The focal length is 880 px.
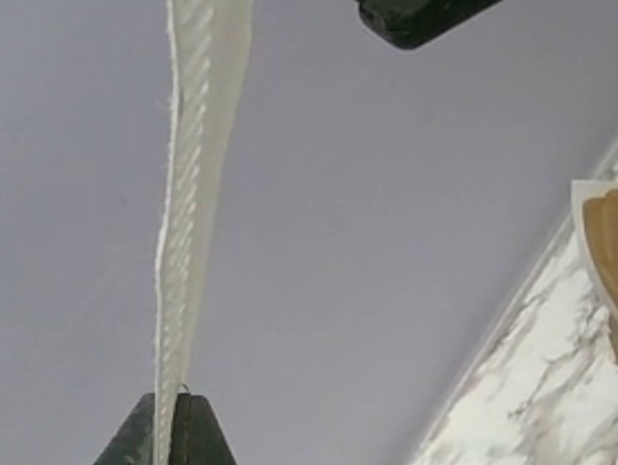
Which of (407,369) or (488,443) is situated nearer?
(488,443)

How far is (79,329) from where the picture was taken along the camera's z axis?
2.163 feet

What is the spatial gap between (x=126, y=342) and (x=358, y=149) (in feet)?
0.867

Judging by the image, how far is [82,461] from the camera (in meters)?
0.652

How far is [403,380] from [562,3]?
1.320 feet

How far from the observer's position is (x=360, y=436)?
2.496ft

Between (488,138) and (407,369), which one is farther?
(488,138)

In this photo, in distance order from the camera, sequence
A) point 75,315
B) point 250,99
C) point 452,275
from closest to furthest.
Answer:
point 75,315, point 250,99, point 452,275

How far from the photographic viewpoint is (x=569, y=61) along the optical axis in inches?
35.32

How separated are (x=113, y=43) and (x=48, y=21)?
52mm

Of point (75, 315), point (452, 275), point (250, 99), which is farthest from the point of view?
point (452, 275)

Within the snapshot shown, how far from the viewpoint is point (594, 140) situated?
903mm

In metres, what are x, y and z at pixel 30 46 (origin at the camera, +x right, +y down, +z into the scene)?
(-0.211, -0.141, 0.659)

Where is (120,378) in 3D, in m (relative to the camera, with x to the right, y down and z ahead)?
(-0.147, 0.114, 0.671)

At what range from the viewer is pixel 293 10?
76.6 cm

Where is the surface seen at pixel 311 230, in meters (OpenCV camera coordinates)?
(0.001, -0.001, 0.756)

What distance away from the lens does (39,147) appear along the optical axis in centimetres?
65.6

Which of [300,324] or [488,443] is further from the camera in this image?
[300,324]

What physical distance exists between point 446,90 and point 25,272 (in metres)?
0.413

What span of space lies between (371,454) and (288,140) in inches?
11.04

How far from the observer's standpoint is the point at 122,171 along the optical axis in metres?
0.685

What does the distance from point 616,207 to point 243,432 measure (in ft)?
1.270

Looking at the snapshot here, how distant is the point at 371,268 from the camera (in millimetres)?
780
